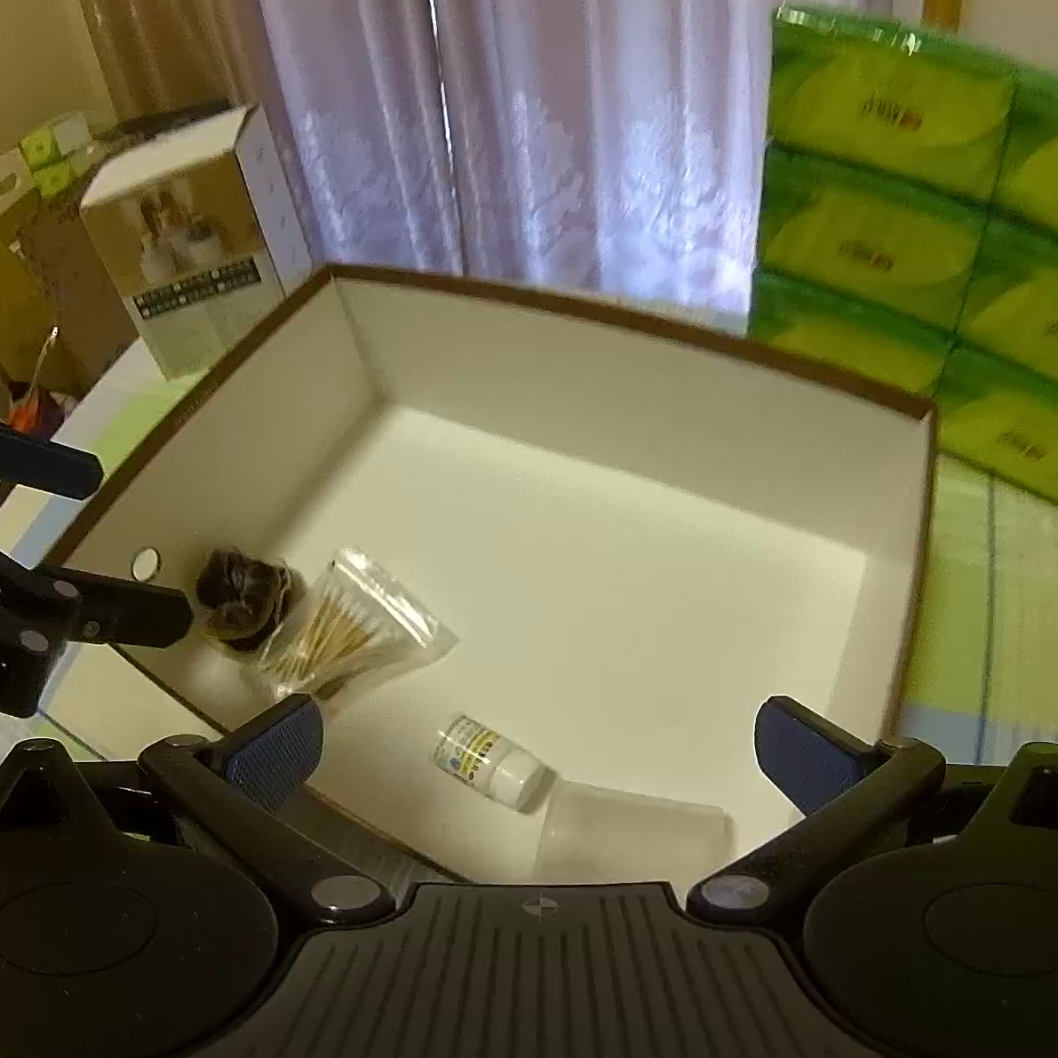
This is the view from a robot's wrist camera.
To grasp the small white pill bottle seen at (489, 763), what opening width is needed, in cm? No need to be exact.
roughly 3 centimeters

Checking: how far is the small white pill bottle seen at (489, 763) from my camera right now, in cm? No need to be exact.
roughly 27 centimeters

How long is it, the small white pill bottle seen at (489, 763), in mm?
roughly 51 millimeters

